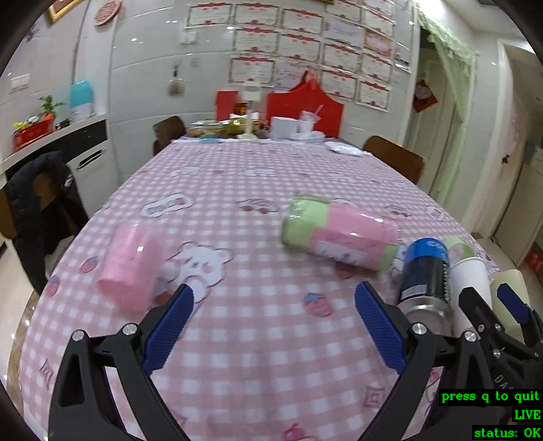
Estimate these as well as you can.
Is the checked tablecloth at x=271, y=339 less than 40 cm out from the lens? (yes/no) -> Yes
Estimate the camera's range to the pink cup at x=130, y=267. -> 14.2 cm
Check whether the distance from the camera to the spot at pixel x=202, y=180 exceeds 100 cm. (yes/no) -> No
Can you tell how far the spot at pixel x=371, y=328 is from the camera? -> 8.8 cm
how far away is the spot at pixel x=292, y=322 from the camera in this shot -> 17.6 cm
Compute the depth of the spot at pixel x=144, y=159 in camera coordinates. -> 116.8 cm
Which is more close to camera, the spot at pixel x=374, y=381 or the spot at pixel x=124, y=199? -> The spot at pixel x=374, y=381
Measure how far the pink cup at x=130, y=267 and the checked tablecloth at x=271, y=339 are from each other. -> 13.3 cm
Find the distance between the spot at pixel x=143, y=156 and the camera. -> 115.3 cm
